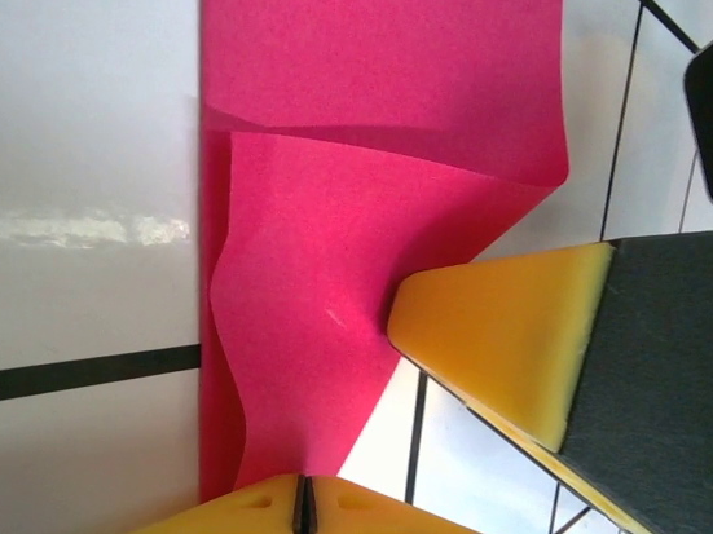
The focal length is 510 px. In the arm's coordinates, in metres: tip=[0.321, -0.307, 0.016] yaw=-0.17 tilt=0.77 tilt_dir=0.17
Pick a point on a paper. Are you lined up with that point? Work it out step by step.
Paper: at (328, 232)
Spot straight below the gripper: (282, 483)
Gap right in the image ~ 0.009 m
Gap up in the image ~ 0.047 m
Image right, in the arm's axes = (cos(yaw), sin(yaw)) = (cos(-0.17), sin(-0.17)) = (0.986, -0.169)
Image up, in the arm's axes = (-sin(yaw), cos(yaw)) = (0.169, 0.986)
Move = gap right * image right + gap up * image up = 0.009 * (0.986, -0.169) + 0.047 * (0.169, 0.986) = (0.017, 0.045) m
Target = tip + move = (0.321, -0.307) + (0.017, 0.045) = (0.338, -0.262) m
Length of the move = sqrt(0.017**2 + 0.045**2) = 0.048 m
Lined up (within 0.02 m)? 0.048 >= 0.02, so no
